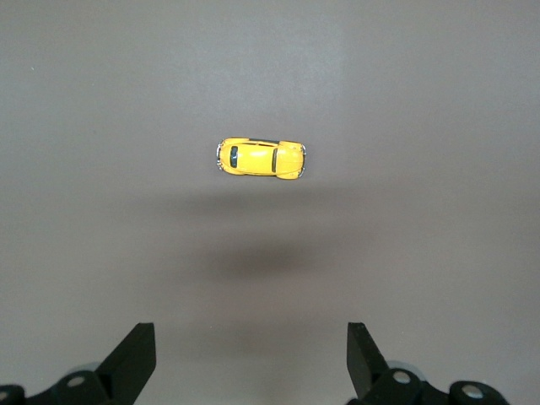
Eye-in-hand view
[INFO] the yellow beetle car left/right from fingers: left by 1.5 centimetres
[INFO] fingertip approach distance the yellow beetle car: 23.5 centimetres
